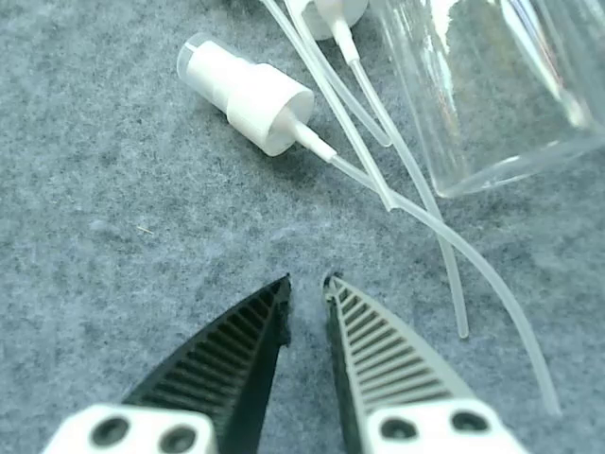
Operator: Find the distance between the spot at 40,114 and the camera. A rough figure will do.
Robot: 6 in, roughly.
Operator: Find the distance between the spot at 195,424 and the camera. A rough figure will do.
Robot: About 3 in.
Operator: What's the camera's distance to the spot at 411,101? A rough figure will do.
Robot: Somewhere near 5 in.
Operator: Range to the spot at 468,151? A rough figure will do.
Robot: Approximately 5 in.
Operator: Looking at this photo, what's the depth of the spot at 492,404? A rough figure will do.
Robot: It's roughly 5 in from the lens.
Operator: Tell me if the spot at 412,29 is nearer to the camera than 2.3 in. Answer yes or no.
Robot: No
